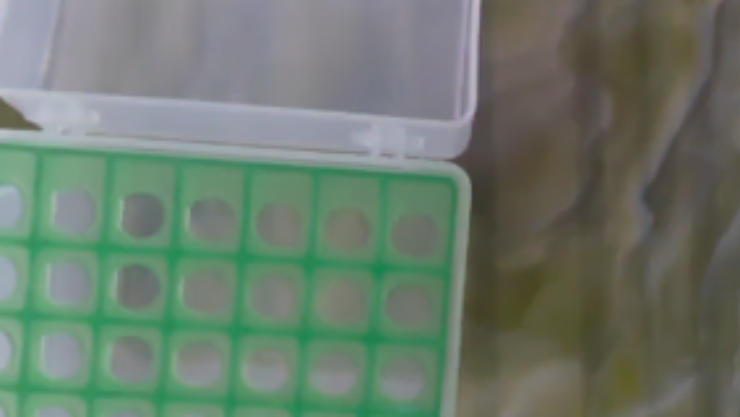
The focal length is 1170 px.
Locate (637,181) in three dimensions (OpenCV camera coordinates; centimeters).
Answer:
(9.7, -1.0, 42.0)

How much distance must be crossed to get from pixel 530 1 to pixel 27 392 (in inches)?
8.55

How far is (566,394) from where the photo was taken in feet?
1.407

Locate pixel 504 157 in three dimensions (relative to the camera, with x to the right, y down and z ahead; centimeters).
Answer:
(4.8, -1.8, 42.3)

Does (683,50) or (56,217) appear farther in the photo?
(683,50)

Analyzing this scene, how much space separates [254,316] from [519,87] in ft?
0.538

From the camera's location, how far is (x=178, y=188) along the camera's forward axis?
29.7cm

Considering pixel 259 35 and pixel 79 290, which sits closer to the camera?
pixel 79 290

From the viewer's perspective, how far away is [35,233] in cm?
30.0

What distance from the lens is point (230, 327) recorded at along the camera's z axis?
29.8 cm

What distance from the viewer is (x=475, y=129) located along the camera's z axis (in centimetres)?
42.3

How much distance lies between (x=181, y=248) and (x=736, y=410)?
229mm

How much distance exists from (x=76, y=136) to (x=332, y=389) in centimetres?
9.0

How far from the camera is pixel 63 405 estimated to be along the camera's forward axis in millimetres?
302

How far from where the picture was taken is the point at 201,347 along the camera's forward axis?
299 millimetres

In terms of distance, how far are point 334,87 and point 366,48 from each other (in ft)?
0.059

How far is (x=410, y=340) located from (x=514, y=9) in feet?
0.549

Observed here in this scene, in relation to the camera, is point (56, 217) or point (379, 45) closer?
point (56, 217)

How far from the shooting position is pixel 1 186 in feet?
0.984

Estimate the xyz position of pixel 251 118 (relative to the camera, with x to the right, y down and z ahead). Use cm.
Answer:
(-3.0, -2.3, 30.7)

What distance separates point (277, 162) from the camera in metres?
0.295
